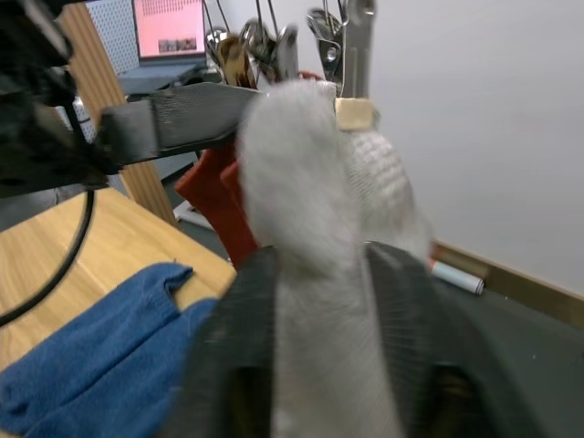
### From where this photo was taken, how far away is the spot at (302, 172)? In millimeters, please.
99

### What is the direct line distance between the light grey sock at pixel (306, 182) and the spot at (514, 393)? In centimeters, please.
6.4

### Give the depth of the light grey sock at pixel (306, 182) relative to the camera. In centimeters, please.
9.8

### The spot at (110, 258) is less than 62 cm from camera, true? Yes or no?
Yes.

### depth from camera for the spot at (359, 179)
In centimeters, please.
11.2

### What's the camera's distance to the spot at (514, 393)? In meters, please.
0.060

